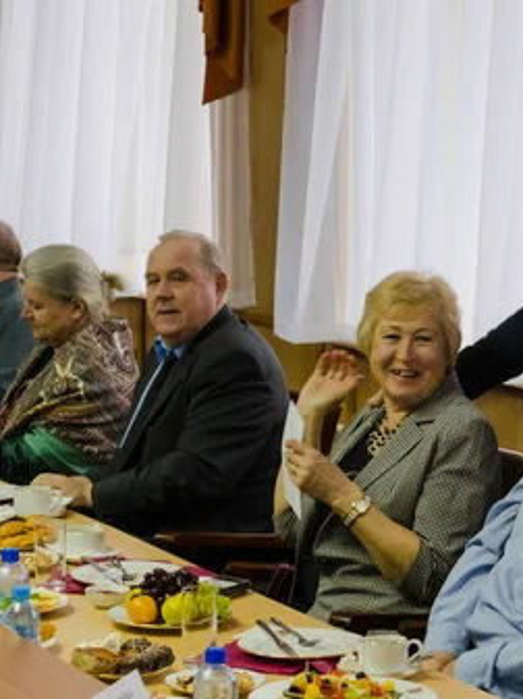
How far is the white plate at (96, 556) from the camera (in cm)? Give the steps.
Edges: (64, 556), (122, 555)
Actual size ≈ 11.4 cm
Size in the image = √((122 - 64)² + (556 - 555)²) = 58 px
Focal length ≈ 1820 px
Depth = focal length · actual size / size in the image = 1820 · 11.4 / 58 = 357.7 cm
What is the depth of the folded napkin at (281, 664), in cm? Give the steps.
Edges: (226, 651), (336, 667)
Actual size ≈ 17.2 cm
Size in the image = √((336 - 226)² + (667 - 651)²) = 111 px
Depth = focal length · actual size / size in the image = 1820 · 17.2 / 111 = 282.0 cm
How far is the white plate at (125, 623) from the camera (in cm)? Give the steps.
Edges: (107, 616), (232, 619)
Actual size ≈ 21.3 cm
Size in the image = √((232 - 107)² + (619 - 616)²) = 125 px
Depth = focal length · actual size / size in the image = 1820 · 21.3 / 125 = 310.1 cm
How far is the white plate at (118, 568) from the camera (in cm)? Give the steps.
Edges: (71, 566), (179, 568)
Actual size ≈ 20.3 cm
Size in the image = √((179 - 71)² + (568 - 566)²) = 108 px
Depth = focal length · actual size / size in the image = 1820 · 20.3 / 108 = 342.1 cm
